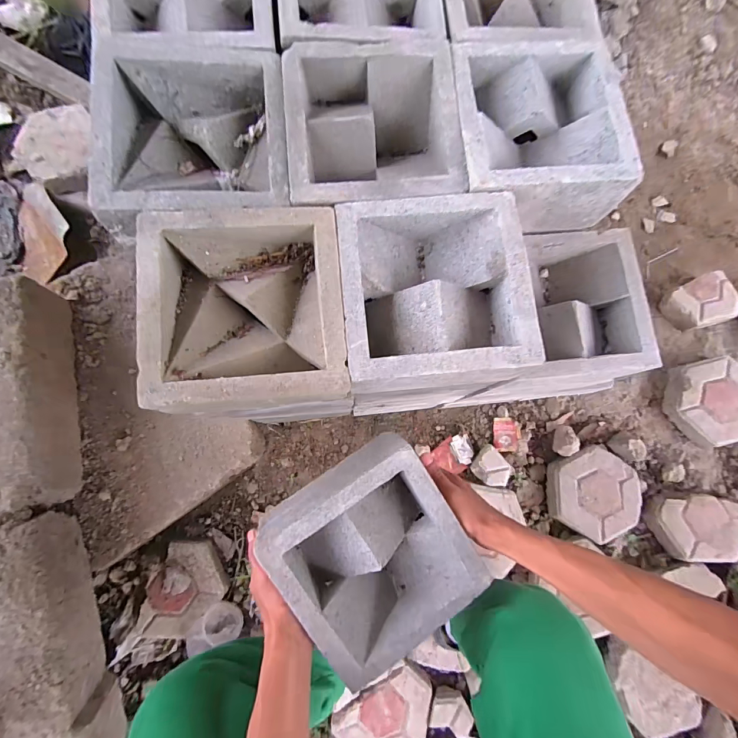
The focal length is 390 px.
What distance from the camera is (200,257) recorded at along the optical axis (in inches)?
16.41

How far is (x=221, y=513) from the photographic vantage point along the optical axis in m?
0.91

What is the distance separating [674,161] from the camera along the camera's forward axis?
108.3cm

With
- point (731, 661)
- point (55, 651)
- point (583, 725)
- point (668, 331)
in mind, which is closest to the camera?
point (731, 661)

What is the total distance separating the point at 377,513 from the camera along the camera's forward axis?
45.6cm

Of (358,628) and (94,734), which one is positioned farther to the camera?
(94,734)

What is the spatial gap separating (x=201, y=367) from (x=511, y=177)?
38.5 cm

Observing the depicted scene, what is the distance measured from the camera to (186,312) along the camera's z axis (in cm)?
42.2

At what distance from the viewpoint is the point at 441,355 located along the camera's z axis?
0.40m

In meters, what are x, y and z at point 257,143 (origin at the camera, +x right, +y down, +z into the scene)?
(-0.132, -0.266, 0.463)

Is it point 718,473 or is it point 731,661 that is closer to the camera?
point 731,661

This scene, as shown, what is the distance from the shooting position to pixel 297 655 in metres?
0.39

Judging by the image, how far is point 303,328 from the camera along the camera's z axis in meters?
0.42

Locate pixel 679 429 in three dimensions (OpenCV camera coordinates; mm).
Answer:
(750, 146, 946)

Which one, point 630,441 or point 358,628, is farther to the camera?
point 630,441

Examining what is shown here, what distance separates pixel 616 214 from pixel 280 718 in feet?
4.19

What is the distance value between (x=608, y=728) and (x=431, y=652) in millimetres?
552

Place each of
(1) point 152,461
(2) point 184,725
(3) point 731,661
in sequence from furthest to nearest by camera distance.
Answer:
(1) point 152,461
(2) point 184,725
(3) point 731,661

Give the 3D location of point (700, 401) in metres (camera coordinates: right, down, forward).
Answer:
(0.771, 0.076, 0.911)

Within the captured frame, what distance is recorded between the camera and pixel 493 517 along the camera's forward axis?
0.45 metres

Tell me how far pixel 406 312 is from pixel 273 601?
0.34m

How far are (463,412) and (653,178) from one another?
32.95 inches

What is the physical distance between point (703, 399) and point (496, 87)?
0.86 meters
